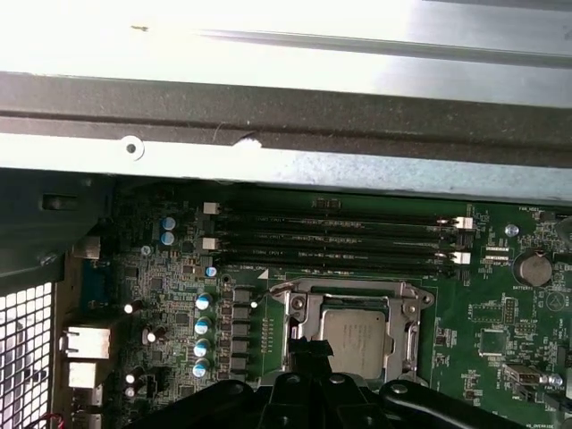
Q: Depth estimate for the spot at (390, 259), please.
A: That's 21.9 centimetres.
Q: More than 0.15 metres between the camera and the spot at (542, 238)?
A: yes
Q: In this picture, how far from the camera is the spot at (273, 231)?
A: About 21.8 centimetres.
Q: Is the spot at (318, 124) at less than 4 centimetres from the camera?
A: no
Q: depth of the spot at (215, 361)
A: Looks like 22.0 centimetres.
